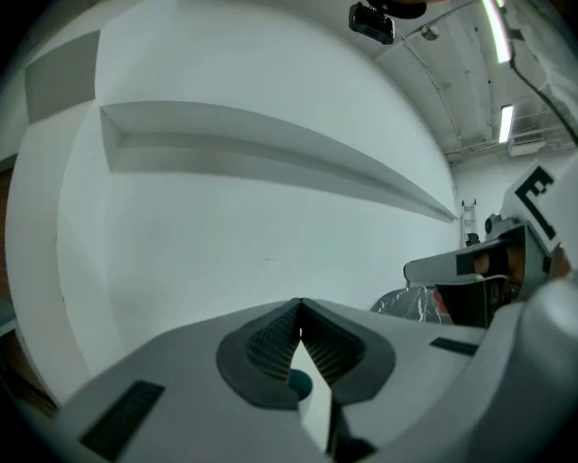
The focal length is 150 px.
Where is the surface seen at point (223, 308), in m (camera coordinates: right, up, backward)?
(-0.224, -0.265, -0.452)

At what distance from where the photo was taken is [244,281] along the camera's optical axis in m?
0.485

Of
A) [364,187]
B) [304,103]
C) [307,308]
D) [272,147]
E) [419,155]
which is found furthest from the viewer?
[419,155]

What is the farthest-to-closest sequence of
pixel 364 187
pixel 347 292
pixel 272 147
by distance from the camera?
pixel 364 187
pixel 347 292
pixel 272 147

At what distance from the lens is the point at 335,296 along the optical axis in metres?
0.658

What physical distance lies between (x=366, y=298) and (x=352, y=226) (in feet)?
1.485

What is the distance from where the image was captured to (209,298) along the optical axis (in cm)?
43.4

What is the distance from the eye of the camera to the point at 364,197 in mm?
760

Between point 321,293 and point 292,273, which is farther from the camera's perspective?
point 321,293

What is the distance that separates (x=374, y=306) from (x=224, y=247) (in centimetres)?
85.8

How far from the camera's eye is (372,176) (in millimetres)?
774

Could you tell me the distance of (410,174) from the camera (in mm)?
767

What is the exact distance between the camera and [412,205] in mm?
1089

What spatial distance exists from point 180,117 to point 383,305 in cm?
123.6

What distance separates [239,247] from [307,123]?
47.7cm

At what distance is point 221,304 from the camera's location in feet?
1.471

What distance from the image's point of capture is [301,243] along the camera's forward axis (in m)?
0.582

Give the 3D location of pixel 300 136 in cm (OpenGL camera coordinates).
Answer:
(3.8, 33.5, -45.9)

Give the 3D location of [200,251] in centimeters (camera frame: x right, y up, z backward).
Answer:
(-28.0, -6.4, -42.8)

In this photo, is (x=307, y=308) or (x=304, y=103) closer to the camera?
(x=307, y=308)

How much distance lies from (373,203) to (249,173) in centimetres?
72.3

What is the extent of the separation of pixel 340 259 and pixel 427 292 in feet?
2.514

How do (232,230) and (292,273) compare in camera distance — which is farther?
(292,273)
